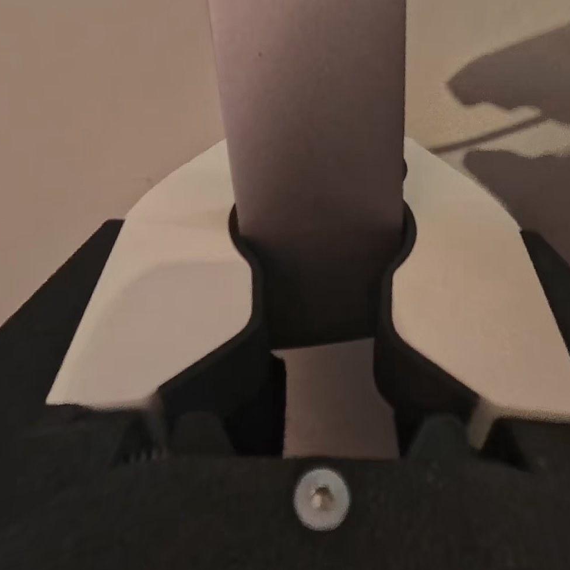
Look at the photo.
[request] Which has the larger distance to the camera, the surface at (529, 209) or the surface at (280, 471)?
[reply] the surface at (529, 209)
[request] Could you estimate how far the surface at (337, 282) is from the camera? I need it in cm.
[reply] about 9.5 centimeters
[request] Tell me: the surface at (261, 411) or the surface at (126, 341), which is nearer the camera?
[reply] the surface at (126, 341)
[request] Compute the depth of the surface at (479, 223) in camera coordinates. I need it in cm.
[reply] about 9.1 centimeters
[request] Say how far the surface at (337, 282) is from the surface at (261, 411). I need it in cm.
[reply] about 11.2 centimeters
[request] Say the depth of the surface at (474, 55). I need it in cm.
[reply] about 16.4 centimeters
[request] Between the surface at (280, 471) and the surface at (474, 55), what's the distance? I need it in cm.
[reply] about 17.0 centimeters
